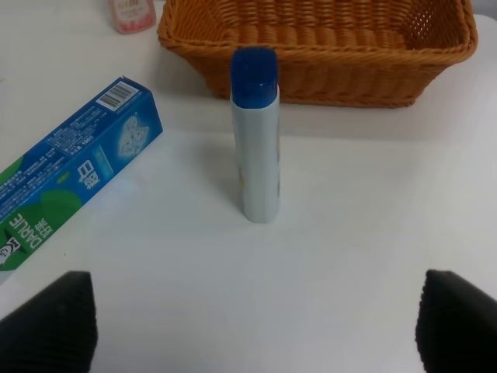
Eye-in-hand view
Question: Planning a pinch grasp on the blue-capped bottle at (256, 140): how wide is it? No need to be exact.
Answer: My estimate is 3 cm.

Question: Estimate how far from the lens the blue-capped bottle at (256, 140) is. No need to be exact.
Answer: That's 33 cm.

